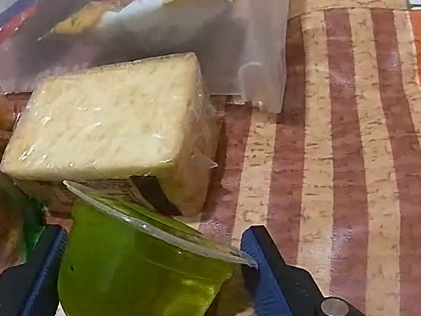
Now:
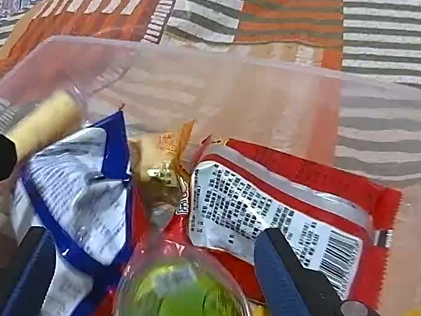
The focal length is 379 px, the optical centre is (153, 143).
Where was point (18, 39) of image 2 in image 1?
out of view
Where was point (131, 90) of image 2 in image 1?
out of view
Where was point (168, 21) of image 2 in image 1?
out of view
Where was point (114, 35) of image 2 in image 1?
out of view
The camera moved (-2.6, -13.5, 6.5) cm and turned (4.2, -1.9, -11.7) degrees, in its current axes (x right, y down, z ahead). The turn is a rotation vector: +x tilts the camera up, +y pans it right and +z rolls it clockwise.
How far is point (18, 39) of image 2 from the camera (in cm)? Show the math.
Same point in image 1: out of view, so can't triangulate
Estimated depth ≈ 44.2 cm
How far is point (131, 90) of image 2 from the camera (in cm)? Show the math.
Same point in image 1: out of view, so can't triangulate
Estimated depth ≈ 31.7 cm
